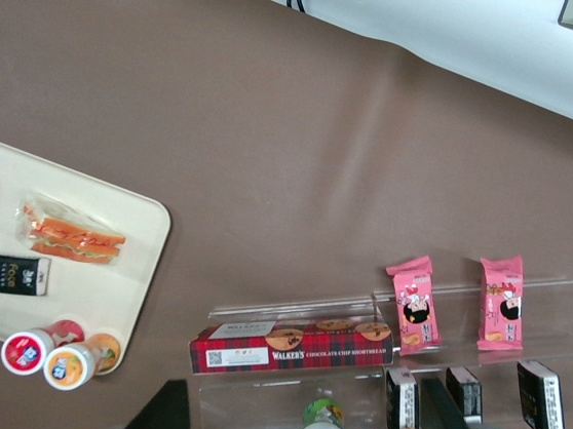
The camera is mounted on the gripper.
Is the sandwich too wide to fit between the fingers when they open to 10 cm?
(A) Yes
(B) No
B
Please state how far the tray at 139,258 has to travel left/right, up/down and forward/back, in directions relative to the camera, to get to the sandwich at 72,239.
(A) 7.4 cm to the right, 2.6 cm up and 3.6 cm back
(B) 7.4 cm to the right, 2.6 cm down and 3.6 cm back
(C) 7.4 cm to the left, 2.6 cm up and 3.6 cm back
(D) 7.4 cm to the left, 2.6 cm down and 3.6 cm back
C
